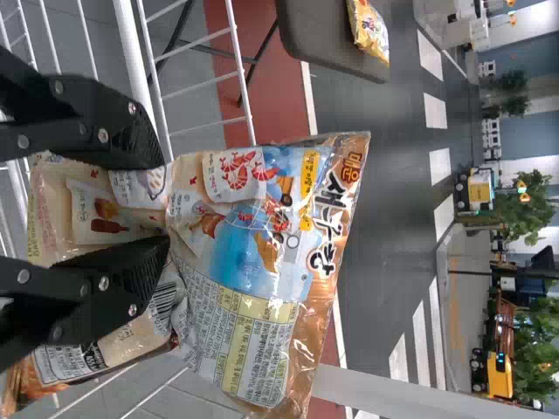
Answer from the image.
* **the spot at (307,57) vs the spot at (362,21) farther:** spot at (362,21)
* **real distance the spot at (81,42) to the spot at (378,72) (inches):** 41.4
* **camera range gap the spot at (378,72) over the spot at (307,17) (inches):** 15.8
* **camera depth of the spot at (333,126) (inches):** 106.0
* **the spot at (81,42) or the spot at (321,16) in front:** spot at (321,16)
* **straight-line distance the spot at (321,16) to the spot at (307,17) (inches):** 3.2
